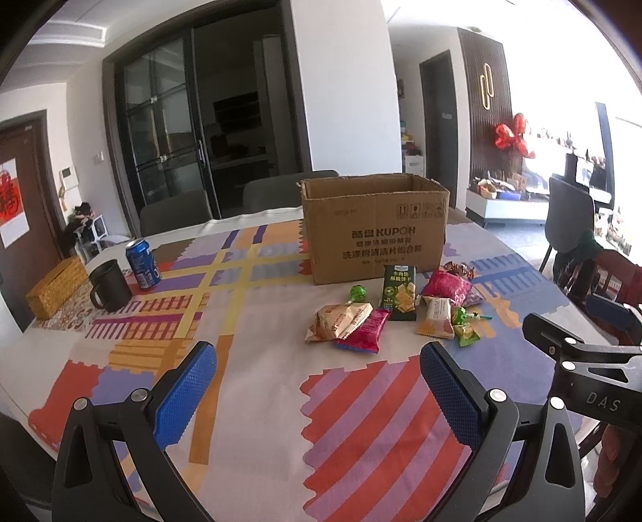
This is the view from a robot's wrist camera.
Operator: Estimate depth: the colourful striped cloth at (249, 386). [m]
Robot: about 0.256m
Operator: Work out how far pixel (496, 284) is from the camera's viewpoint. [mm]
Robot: about 353mm
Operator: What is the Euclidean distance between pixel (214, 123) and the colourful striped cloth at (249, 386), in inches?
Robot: about 149.8in
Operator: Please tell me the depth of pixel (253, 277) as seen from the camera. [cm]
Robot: about 46.3cm
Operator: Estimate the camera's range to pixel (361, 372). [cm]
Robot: about 26.1cm
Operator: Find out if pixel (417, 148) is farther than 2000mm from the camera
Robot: yes
